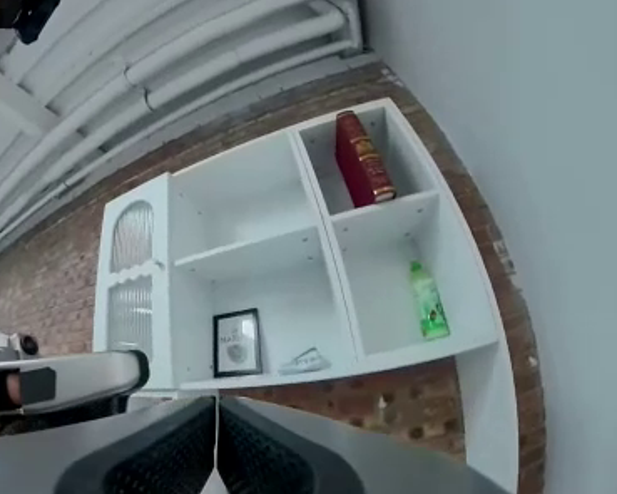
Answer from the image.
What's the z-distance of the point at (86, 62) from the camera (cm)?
It's about 92 centimetres away.

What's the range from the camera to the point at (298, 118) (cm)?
About 117 centimetres from the camera.

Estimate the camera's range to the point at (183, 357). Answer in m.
About 0.53 metres from the camera.

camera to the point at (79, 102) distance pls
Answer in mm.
1084 millimetres or so.

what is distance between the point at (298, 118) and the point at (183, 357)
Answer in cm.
Just about 112 centimetres.

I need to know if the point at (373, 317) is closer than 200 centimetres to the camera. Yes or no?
Yes.

